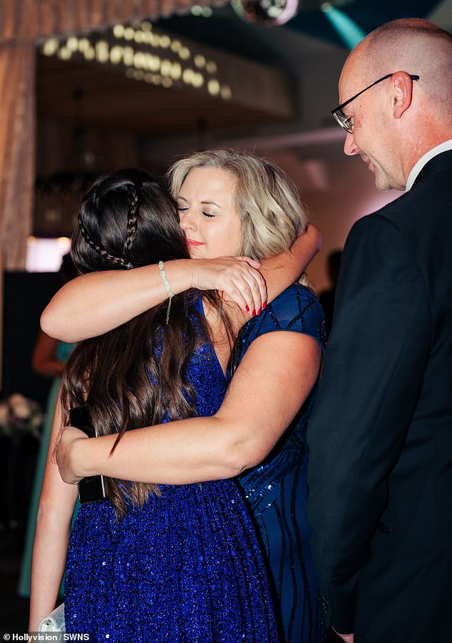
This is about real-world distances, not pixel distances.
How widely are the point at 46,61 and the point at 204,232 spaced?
6.63 metres

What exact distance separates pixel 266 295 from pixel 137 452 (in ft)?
1.38

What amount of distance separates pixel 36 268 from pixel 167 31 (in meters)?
4.27

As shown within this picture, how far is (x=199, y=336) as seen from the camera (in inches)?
58.2

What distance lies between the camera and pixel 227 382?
1524 millimetres

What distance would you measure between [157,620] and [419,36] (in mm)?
1228

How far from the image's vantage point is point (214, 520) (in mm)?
1459

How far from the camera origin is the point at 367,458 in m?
1.21

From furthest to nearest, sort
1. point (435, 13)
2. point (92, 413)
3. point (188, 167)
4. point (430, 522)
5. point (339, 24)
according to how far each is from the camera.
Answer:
point (339, 24) > point (435, 13) > point (188, 167) > point (92, 413) > point (430, 522)

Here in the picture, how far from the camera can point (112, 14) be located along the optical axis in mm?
5129

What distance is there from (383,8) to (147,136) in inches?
183

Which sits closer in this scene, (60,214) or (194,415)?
(194,415)

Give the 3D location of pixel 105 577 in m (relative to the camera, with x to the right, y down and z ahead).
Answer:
(-0.24, 0.50, 1.44)

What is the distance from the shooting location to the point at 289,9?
5492mm

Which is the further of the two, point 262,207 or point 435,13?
point 435,13

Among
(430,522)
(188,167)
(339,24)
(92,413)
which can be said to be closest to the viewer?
(430,522)

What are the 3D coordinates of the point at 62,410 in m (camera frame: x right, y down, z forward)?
(-0.36, 0.19, 1.61)

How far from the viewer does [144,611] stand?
1.41 m

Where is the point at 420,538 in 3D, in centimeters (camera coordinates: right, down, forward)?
(33, 37, 125)

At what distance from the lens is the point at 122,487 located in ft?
4.84

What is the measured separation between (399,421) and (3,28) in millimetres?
5677

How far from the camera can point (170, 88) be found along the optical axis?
8.73 m

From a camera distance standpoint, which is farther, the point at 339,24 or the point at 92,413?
the point at 339,24
